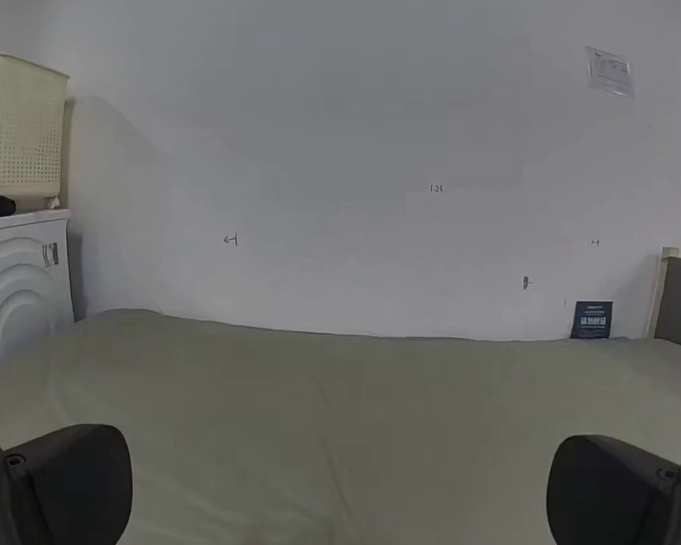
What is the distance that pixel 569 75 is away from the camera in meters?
1.015

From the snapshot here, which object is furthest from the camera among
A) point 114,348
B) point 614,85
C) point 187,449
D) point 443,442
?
point 614,85

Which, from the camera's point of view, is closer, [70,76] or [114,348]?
[114,348]

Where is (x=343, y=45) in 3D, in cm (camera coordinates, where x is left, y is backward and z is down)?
(-0.8, -103.9, -71.6)

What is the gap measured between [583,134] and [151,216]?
1.512m

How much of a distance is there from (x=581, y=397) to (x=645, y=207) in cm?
86.9

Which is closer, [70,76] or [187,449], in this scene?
[187,449]

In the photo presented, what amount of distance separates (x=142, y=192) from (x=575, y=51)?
1.604m

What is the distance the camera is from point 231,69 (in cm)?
106.6

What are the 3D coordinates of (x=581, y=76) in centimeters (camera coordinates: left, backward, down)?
(-84.2, -101.2, -67.7)

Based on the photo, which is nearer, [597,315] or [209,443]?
[209,443]

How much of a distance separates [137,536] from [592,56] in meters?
1.717

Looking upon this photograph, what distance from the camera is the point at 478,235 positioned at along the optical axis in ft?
3.714

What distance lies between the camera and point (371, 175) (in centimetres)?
111.4

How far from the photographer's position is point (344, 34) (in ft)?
3.381

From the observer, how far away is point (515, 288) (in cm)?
115.5

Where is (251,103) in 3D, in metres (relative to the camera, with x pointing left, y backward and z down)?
(0.283, -1.086, -0.535)

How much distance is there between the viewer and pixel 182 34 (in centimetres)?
104.4

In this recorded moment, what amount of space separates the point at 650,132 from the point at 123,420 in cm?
180.3

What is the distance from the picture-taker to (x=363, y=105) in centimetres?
107.4

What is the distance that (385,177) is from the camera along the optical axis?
3.652 feet

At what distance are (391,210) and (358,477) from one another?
810mm

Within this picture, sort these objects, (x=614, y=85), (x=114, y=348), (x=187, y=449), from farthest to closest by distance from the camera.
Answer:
(x=614, y=85)
(x=114, y=348)
(x=187, y=449)
